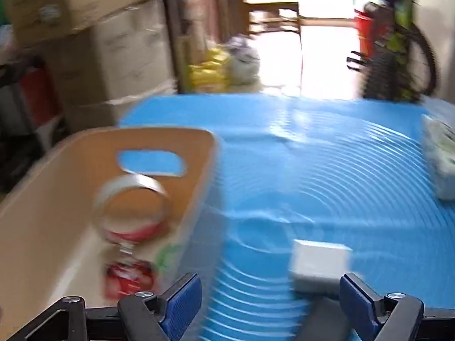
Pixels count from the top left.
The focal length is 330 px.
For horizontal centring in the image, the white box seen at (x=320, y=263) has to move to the left.
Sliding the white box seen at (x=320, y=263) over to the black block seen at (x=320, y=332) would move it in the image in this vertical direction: down.
